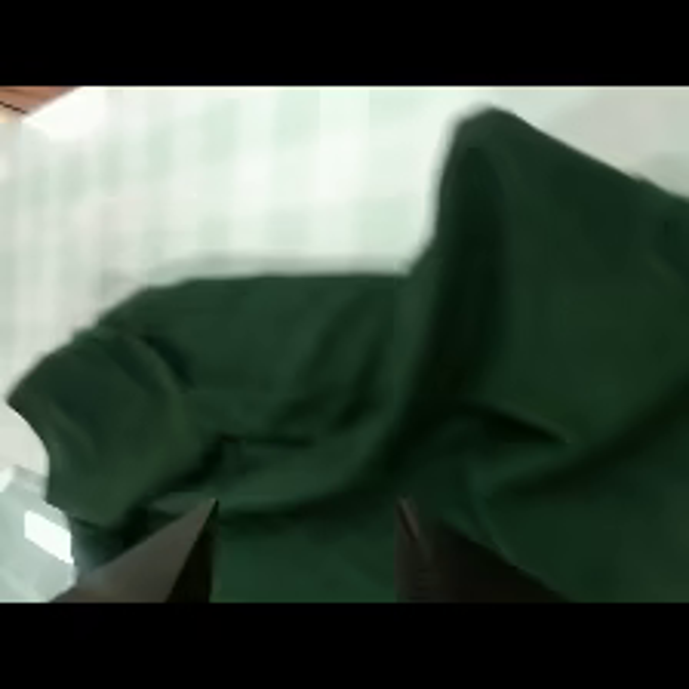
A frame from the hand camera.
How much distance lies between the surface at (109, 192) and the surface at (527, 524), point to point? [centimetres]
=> About 43.5 cm.
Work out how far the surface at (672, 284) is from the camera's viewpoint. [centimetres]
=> Looks like 26.4 cm.
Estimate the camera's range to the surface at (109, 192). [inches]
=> Estimated at 22.8 in.
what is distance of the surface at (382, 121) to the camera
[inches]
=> I'd say 14.2 in.
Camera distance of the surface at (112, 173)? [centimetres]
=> Somewhere near 57.5 cm.
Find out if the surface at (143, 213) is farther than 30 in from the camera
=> nope
